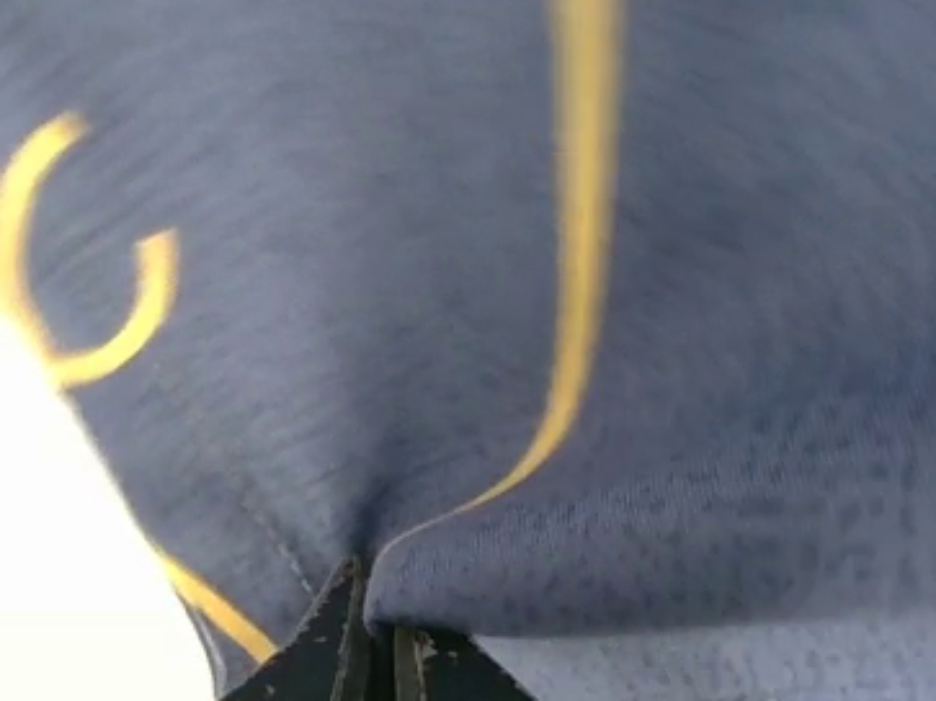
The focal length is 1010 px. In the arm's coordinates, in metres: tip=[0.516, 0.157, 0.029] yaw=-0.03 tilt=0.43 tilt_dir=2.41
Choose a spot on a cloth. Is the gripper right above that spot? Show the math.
Cloth: pixel (666, 228)
Where the gripper would land: (395, 548)
Error right in the image ≈ 0.032 m
Error up in the image ≈ 0.057 m
Image right, in the arm's axes = (cos(yaw), sin(yaw)) = (cos(-0.03), sin(-0.03)) = (1.000, -0.030)
Image up, in the arm's axes = (-sin(yaw), cos(yaw)) = (0.030, 1.000)
Move = error right × image right + error up × image up = 0.032 × (1.000, -0.030) + 0.057 × (0.030, 1.000) = (0.034, 0.056) m
New position = tip + move = (0.516, 0.157) + (0.034, 0.056) = (0.550, 0.213) m
Distance to move = √(0.034² + 0.056²) = 0.066 m
Lined up (within 0.02 m)? 0.066 ≥ 0.02, so no
